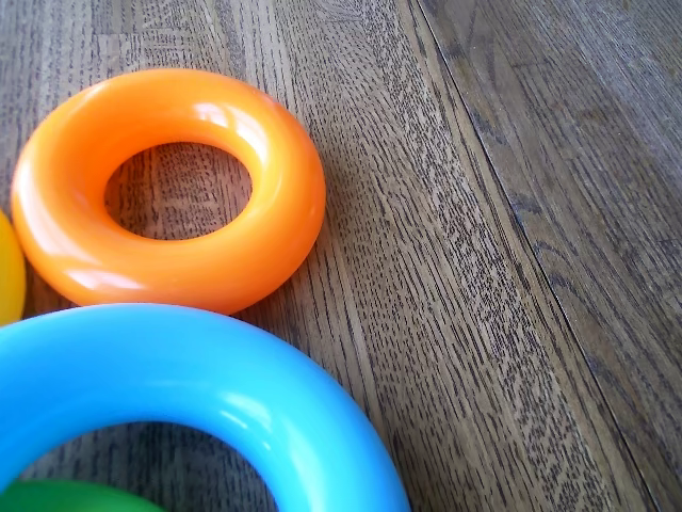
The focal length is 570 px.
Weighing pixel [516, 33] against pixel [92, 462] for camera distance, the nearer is pixel [92, 462].
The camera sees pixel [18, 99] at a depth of nineteen centimetres.
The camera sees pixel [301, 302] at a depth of seventeen centimetres.
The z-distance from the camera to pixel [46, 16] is twenty-one centimetres.
